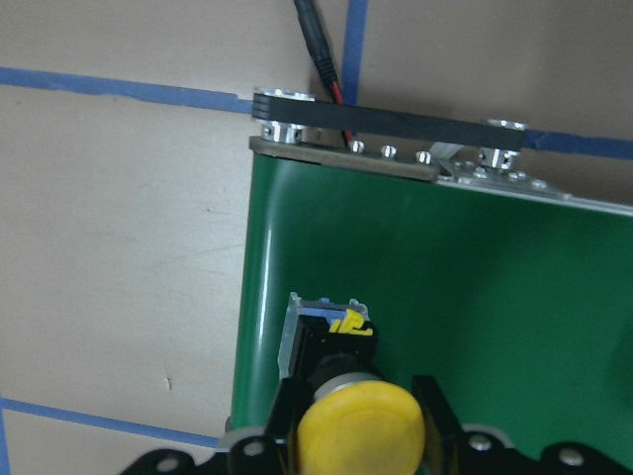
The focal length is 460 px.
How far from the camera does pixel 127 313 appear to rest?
311mm

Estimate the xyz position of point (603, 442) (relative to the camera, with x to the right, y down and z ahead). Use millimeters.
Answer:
(135, 97, 217)

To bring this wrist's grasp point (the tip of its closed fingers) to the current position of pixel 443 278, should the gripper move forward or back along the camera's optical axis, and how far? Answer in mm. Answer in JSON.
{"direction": "forward", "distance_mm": 43}

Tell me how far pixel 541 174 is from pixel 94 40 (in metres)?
0.262

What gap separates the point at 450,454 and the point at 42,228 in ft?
0.946

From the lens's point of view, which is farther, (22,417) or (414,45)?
(22,417)

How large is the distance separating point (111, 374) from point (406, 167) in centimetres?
26.3

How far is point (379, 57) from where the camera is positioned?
0.245 m

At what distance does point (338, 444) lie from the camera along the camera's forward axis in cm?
13.1

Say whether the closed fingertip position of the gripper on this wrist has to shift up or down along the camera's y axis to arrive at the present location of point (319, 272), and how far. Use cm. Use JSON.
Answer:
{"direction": "up", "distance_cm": 4.2}

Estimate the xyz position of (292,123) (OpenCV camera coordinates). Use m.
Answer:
(-0.011, -0.048, 0.191)

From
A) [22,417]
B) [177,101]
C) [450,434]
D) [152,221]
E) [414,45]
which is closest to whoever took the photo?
[450,434]

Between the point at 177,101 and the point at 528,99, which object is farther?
the point at 177,101

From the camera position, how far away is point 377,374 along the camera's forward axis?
151 millimetres

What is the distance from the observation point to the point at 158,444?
343 mm

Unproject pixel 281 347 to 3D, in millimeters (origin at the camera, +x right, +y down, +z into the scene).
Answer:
(-18, 51, 216)

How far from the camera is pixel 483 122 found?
21.3 cm

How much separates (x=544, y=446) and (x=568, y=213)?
0.115 meters

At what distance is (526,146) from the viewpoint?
0.821 feet

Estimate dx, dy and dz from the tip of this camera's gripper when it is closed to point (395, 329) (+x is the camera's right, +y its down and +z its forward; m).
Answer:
(0.023, -0.016, 0.052)

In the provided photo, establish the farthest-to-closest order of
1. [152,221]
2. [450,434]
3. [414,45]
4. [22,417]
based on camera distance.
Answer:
[22,417] → [152,221] → [414,45] → [450,434]

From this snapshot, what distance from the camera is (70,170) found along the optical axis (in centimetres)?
28.4

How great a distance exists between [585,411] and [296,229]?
6.28 inches

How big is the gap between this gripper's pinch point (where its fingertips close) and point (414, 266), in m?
0.069

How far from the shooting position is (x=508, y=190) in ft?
0.625

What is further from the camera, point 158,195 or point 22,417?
point 22,417
